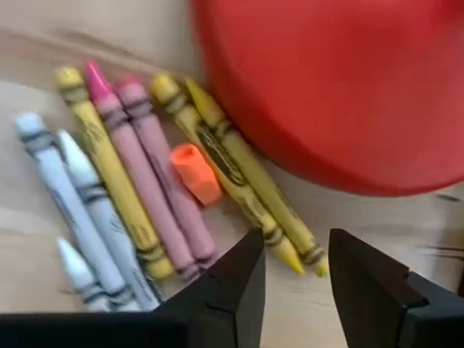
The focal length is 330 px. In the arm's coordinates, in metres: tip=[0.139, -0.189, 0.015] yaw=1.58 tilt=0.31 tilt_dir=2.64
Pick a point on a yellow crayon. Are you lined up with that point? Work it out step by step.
Yellow crayon: pixel (105, 158)
Where the gripper would land: (288, 226)
Gap right in the picture ≈ -0.067 m
Gap up in the picture ≈ 0.027 m
Picture right, in the arm's axes = (cos(yaw), sin(yaw)) = (cos(1.58), sin(1.58)) = (-0.009, 1.000)
Picture up, in the arm's axes = (-sin(yaw), cos(yaw)) = (-1.000, -0.009)
Move = gap right × picture right + gap up × picture up = -0.067 × (-0.009, 1.000) + 0.027 × (-1.000, -0.009) = (-0.026, -0.067) m
New position = tip + move = (0.139, -0.189) + (-0.026, -0.067) = (0.113, -0.256) m
Length of the move = √((-0.026)² + (-0.067)²) = 0.072 m
Lined up (within 0.02 m)? 0.072 ≥ 0.02, so no
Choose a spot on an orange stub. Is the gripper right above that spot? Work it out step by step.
Orange stub: pixel (194, 171)
Where the gripper would land: (288, 226)
Gap right in the picture ≈ -0.036 m
Gap up in the picture ≈ 0.022 m
Picture right, in the arm's axes = (cos(yaw), sin(yaw)) = (cos(1.58), sin(1.58)) = (-0.009, 1.000)
Picture up, in the arm's axes = (-sin(yaw), cos(yaw)) = (-1.000, -0.009)
Move = gap right × picture right + gap up × picture up = -0.036 × (-0.009, 1.000) + 0.022 × (-1.000, -0.009) = (-0.022, -0.036) m
New position = tip + move = (0.139, -0.189) + (-0.022, -0.036) = (0.117, -0.225) m
Length of the move = √((-0.022)² + (-0.036)²) = 0.042 m
Lined up (within 0.02 m)? 0.042 ≥ 0.02, so no
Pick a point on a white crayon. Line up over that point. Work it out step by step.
White crayon: pixel (84, 178)
Where the gripper would land: (288, 226)
Gap right in the picture ≈ -0.074 m
Gap up in the picture ≈ 0.020 m
Picture right, in the arm's axes = (cos(yaw), sin(yaw)) = (cos(1.58), sin(1.58)) = (-0.009, 1.000)
Picture up, in the arm's axes = (-sin(yaw), cos(yaw)) = (-1.000, -0.009)
Move = gap right × picture right + gap up × picture up = -0.074 × (-0.009, 1.000) + 0.020 × (-1.000, -0.009) = (-0.019, -0.074) m
New position = tip + move = (0.139, -0.189) + (-0.019, -0.074) = (0.120, -0.263) m
Length of the move = √((-0.019)² + (-0.074)²) = 0.076 m
Lined up before the move (within 0.02 m)? 0.076 ≥ 0.02, so no
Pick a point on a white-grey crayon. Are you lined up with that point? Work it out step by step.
White-grey crayon: pixel (94, 297)
Where the gripper would land: (288, 226)
Gap right in the picture ≈ -0.073 m
Gap up in the picture ≈ -0.023 m
Picture right, in the arm's axes = (cos(yaw), sin(yaw)) = (cos(1.58), sin(1.58)) = (-0.009, 1.000)
Picture up, in the arm's axes = (-sin(yaw), cos(yaw)) = (-1.000, -0.009)
Move = gap right × picture right + gap up × picture up = -0.073 × (-0.009, 1.000) + (-0.023) × (-1.000, -0.009) = (0.024, -0.073) m
New position = tip + move = (0.139, -0.189) + (0.024, -0.073) = (0.163, -0.262) m
Length of the move = √(0.024² + (-0.073)²) = 0.077 m
Lined up (within 0.02 m)? 0.077 ≥ 0.02, so no
